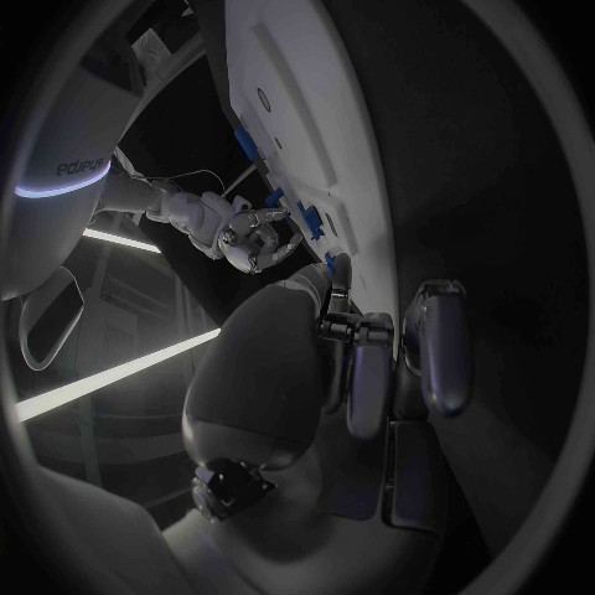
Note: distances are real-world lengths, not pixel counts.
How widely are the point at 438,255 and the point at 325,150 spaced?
9.6 centimetres

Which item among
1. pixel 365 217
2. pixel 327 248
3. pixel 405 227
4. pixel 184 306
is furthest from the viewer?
pixel 184 306

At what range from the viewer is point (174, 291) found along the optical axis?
2.693m

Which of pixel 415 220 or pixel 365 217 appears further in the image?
pixel 365 217

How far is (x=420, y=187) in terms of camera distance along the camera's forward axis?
61mm

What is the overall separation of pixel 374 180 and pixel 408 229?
32 mm

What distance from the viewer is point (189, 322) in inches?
101.03

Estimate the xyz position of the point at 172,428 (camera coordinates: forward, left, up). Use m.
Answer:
(1.853, 1.952, -1.598)

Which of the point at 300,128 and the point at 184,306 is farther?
the point at 184,306

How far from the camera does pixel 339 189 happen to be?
12.7 cm

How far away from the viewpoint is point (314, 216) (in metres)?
0.193

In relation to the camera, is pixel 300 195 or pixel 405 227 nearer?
pixel 405 227

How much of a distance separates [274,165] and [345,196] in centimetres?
23.3

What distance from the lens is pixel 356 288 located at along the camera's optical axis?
0.832 feet

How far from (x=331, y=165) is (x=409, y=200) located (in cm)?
6.6

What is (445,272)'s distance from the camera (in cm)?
7.2

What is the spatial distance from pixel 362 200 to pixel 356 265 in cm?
10.0

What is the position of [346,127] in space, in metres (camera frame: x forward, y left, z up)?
(0.072, -0.025, 0.075)

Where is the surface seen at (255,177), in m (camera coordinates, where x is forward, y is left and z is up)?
(1.211, 0.359, 0.785)

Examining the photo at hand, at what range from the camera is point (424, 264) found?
88 millimetres

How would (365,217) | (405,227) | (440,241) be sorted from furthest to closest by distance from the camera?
(365,217), (405,227), (440,241)

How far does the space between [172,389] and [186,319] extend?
1012mm

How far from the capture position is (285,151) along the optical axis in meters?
0.159
